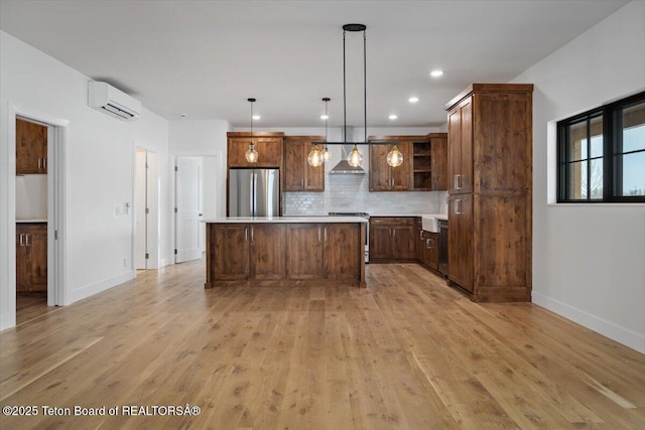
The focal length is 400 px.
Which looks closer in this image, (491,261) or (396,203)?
(491,261)

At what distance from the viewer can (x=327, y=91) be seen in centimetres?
551

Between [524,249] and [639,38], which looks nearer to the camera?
[639,38]

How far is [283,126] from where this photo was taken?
314 inches

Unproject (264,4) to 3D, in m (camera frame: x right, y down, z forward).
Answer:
(-0.45, -1.64, 3.12)

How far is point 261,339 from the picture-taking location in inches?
127

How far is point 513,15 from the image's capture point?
332 cm

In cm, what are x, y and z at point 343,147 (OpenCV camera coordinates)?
(41, -133, 790)

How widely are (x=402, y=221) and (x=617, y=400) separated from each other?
5440 mm

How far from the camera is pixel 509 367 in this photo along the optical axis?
2.65 m

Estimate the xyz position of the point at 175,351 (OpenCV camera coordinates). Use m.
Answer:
(-1.08, 1.01, 2.95)

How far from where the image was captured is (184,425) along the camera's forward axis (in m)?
1.95

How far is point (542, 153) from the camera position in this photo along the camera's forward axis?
4297 mm

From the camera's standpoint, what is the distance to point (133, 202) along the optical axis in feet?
19.7

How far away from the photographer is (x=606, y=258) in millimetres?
3371

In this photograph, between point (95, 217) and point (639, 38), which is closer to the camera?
point (639, 38)

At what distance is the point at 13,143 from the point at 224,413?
3.30 meters

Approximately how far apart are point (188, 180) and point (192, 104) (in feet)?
6.57

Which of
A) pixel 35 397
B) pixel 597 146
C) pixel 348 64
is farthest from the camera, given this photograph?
pixel 348 64

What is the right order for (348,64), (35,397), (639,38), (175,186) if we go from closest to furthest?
(35,397) → (639,38) → (348,64) → (175,186)

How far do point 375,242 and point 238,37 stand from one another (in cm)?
471

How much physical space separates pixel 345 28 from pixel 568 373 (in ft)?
10.3

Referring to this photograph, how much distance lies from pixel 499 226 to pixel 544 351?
1823mm
